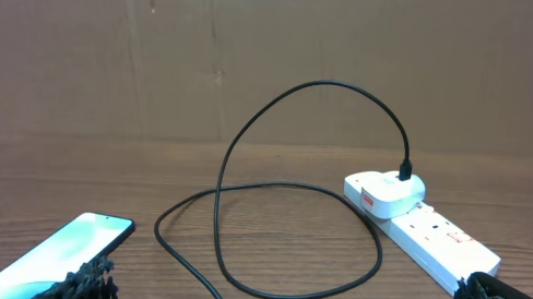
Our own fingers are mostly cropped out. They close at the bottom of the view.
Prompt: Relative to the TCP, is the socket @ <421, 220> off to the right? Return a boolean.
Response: True

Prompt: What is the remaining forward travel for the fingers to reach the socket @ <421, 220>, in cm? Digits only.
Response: 25.4

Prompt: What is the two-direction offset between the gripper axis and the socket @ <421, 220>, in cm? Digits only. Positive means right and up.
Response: (13.9, -15.1)

